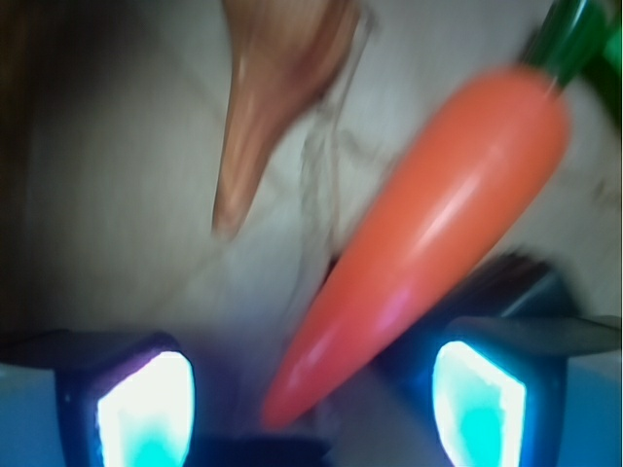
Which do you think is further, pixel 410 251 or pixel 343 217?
pixel 343 217

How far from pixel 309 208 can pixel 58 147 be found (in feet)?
0.251

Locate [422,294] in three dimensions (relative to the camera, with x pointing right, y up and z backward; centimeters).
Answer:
(2.8, -1.2, -6.9)

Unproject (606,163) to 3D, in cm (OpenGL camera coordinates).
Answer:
(9.0, 2.1, -8.3)

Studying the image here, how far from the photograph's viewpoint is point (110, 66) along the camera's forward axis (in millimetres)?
89

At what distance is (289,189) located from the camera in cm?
8.8

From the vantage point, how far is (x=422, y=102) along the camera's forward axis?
3.40 inches

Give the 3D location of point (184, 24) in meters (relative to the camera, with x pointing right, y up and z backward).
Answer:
(-0.032, 0.061, -0.088)

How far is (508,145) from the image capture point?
0.065 meters

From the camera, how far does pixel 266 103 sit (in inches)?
3.03

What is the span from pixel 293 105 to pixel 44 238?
8.3 centimetres

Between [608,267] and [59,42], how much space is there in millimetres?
177

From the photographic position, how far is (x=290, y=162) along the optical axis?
3.45 inches

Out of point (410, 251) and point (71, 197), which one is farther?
point (71, 197)

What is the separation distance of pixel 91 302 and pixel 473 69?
0.418 feet

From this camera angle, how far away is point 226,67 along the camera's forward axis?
0.288 feet

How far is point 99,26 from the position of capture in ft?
0.292

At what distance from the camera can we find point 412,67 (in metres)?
0.086

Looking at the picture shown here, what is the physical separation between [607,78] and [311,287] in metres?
0.106

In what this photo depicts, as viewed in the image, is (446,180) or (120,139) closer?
(446,180)

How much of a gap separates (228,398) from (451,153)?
0.281ft
